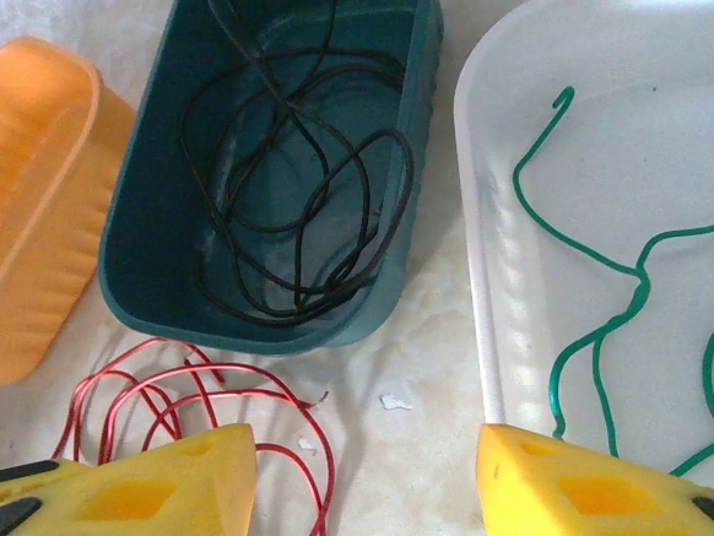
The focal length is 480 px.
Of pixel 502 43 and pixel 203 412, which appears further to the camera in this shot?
pixel 203 412

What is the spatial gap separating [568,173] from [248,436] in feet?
0.676

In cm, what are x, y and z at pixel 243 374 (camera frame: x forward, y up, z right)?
(27.9, -6.1, -6.5)

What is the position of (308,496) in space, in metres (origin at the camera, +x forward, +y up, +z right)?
(0.245, -0.116, -0.025)

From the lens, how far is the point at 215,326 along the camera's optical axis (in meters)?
0.285

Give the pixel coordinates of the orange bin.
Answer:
(32, 201)

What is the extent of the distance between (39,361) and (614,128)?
0.396m

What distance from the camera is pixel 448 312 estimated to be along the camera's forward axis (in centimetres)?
24.2

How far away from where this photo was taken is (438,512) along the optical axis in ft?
0.719

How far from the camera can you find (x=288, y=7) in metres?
0.322

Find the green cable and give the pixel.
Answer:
[639,288]

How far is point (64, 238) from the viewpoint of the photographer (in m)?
0.308

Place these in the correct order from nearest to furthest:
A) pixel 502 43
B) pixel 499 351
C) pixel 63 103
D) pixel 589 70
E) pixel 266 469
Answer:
pixel 499 351
pixel 502 43
pixel 589 70
pixel 266 469
pixel 63 103

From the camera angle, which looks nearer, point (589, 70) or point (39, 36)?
point (589, 70)

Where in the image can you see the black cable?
[304,217]

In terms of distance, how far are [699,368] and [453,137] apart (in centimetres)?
16.0

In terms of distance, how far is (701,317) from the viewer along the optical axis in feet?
0.646

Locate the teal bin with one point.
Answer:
(144, 249)

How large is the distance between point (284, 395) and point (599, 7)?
0.765 ft

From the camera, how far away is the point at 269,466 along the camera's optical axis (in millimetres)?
258

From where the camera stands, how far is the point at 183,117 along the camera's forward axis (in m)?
0.291

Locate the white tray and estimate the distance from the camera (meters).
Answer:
[510, 249], 0.228 meters
